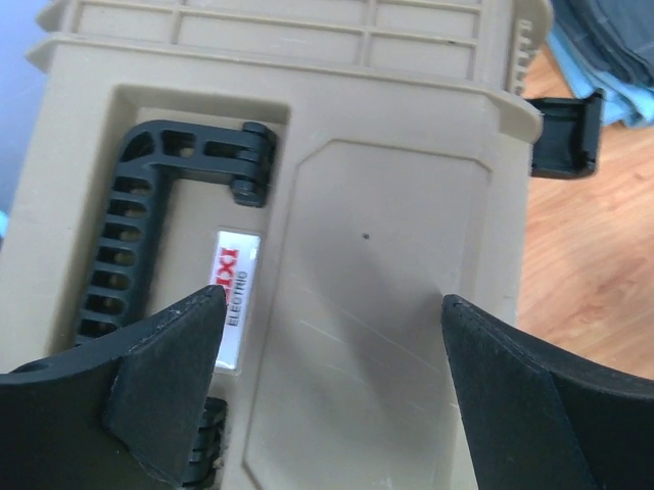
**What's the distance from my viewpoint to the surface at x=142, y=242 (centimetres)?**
16.4 cm

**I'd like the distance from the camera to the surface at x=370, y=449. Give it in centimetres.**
14.8 cm

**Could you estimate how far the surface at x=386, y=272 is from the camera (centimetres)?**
15.6 cm

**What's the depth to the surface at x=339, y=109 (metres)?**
0.165 m

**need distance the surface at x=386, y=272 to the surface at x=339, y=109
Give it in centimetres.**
7.0 cm

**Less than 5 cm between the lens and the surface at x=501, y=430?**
no

